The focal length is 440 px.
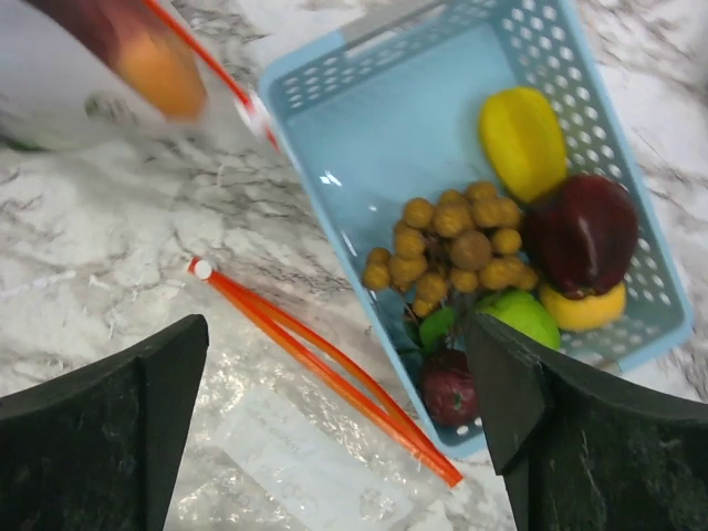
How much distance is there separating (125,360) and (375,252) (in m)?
0.247

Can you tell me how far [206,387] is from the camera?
1.220 feet

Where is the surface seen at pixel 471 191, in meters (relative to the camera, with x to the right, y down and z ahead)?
(0.087, -0.057, 0.326)

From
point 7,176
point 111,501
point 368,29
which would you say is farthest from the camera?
point 7,176

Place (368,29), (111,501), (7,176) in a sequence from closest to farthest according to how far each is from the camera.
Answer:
(111,501) < (368,29) < (7,176)

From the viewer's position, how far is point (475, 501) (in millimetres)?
403

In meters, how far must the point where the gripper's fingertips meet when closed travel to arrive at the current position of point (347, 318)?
0.228

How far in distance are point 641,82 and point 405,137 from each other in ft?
0.707

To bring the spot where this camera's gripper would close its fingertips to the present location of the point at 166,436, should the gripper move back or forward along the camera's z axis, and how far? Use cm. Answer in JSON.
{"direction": "back", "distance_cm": 3.5}

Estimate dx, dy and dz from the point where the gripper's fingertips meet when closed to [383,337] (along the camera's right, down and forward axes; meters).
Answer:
(0.025, 0.029, 0.145)

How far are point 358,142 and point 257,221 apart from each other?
0.350ft

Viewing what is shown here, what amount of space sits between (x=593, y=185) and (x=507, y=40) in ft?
0.478

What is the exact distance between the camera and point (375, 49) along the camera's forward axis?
0.304 metres

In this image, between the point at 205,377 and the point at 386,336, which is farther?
the point at 205,377

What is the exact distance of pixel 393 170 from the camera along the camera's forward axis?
0.362 meters

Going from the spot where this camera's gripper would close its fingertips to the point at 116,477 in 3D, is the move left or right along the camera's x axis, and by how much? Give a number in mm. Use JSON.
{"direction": "left", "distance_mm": 43}

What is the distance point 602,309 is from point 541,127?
14.5cm

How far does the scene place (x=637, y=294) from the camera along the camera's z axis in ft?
1.139

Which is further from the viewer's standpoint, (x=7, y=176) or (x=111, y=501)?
(x=7, y=176)

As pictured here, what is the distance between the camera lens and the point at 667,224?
0.390 metres

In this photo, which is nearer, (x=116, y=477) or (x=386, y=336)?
(x=116, y=477)

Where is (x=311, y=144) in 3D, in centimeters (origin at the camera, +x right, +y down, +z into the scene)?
(-3.6, -10.0, 35.5)

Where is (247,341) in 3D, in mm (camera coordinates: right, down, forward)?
(-93, 63, 370)

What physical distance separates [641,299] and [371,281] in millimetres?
220

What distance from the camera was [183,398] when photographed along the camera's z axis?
0.125 m

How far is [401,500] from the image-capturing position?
0.397 m

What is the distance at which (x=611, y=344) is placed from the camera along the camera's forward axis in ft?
1.090
